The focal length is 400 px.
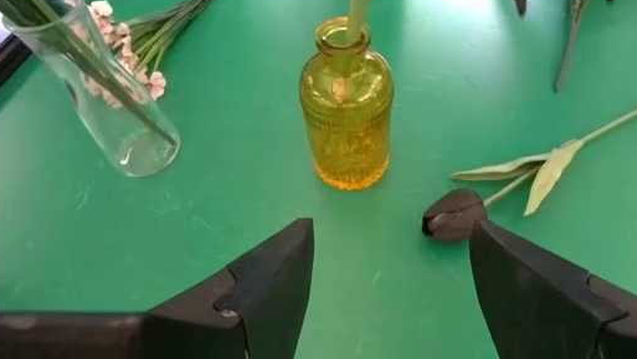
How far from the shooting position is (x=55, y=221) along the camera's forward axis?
13.14 inches

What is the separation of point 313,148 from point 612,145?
9.85 inches

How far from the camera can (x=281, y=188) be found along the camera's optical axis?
329 mm

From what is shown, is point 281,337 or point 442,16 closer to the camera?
point 281,337

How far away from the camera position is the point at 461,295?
0.867 ft

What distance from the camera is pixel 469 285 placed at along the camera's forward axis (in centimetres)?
26.7

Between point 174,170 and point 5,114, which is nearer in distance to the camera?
point 174,170

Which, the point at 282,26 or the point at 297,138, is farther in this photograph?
the point at 282,26

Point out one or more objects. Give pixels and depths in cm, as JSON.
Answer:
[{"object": "yellow vase", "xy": [345, 106], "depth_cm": 24.6}]

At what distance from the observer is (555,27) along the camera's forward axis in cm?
40.7

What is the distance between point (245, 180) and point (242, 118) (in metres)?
0.07

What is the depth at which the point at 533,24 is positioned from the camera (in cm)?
41.5

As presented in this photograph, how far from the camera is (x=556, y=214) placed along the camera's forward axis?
288 mm

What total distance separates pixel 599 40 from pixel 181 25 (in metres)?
0.45

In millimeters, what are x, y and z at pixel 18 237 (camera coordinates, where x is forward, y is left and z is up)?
(329, 234, -45)

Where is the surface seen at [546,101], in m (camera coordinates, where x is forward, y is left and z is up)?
(0.351, -0.209, 0.072)

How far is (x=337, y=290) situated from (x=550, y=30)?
35.7 cm

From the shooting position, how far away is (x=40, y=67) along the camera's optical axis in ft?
1.48
